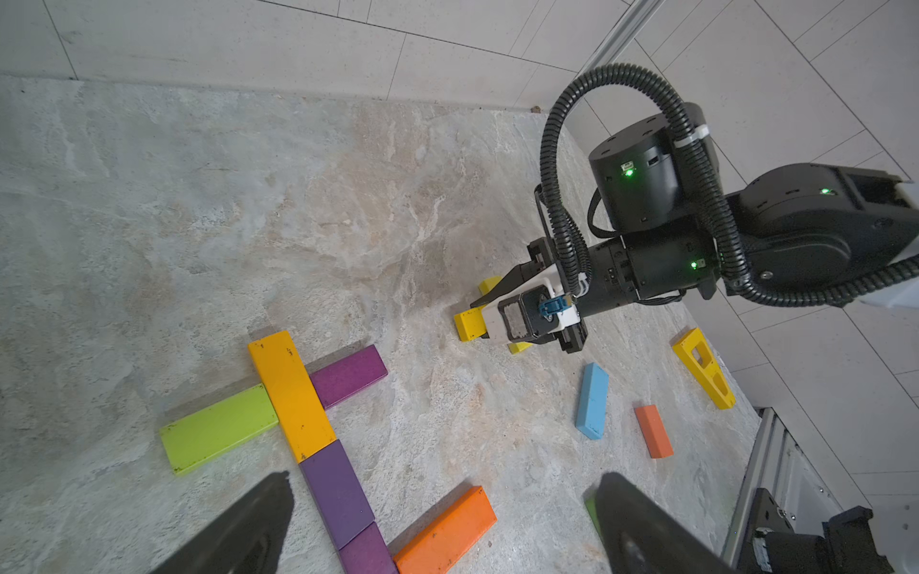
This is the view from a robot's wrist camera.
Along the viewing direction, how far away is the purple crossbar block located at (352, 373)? Roughly 10.2 in
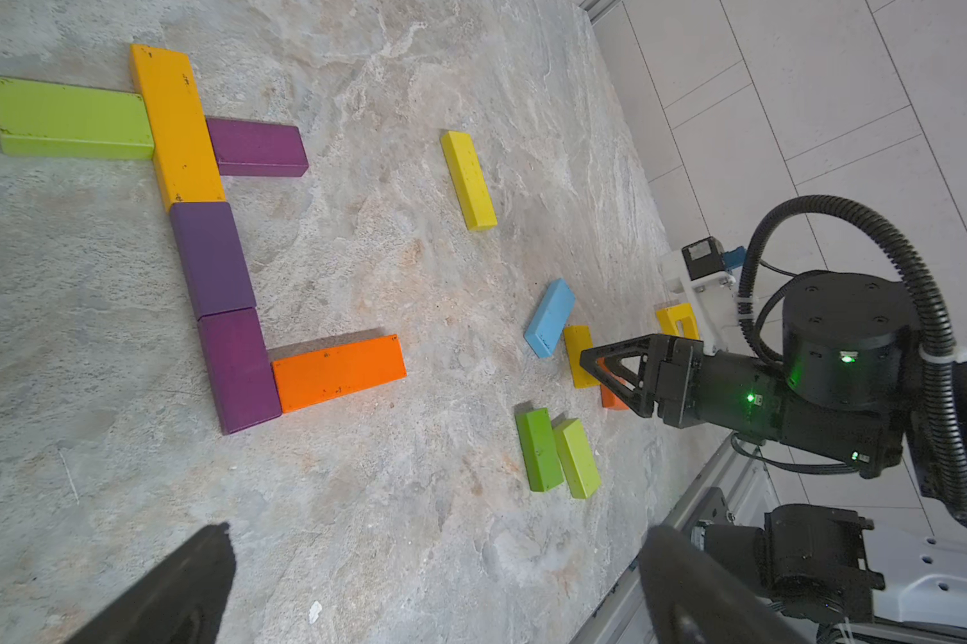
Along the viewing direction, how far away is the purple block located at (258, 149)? Roughly 10.5 in
